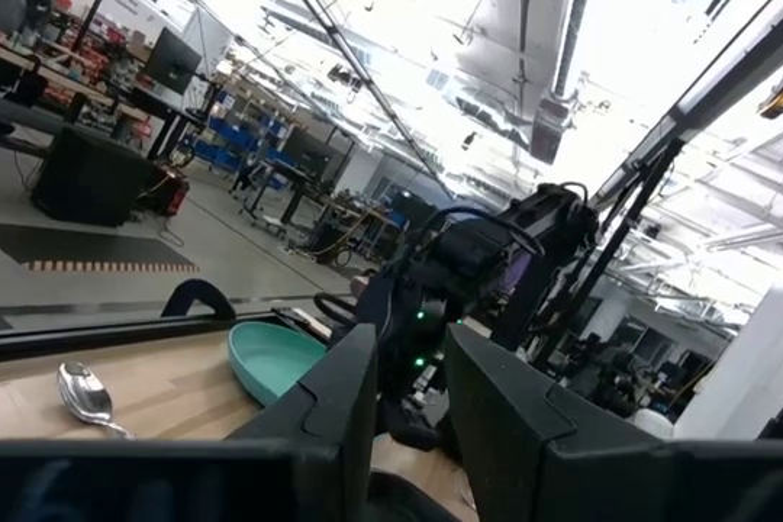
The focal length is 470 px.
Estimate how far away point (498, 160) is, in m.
5.346
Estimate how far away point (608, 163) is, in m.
4.549
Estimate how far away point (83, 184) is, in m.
3.176
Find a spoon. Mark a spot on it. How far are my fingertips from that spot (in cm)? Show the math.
Where the fingertips would meet: pixel (416, 346), depth ≈ 11.0 cm
Spoon: pixel (87, 399), depth ≈ 39.9 cm
Ahead = object depth - fingertip depth = 39.9 - 11.0 = 28.9 cm
Right of the fingertips ≈ -25.5 cm
Down from the fingertips ≈ 9.7 cm
Distance = sqrt(ahead^2 + right^2 + down^2) = sqrt(28.9^2 + (-25.5)^2 + 9.7^2) = 39.7 cm
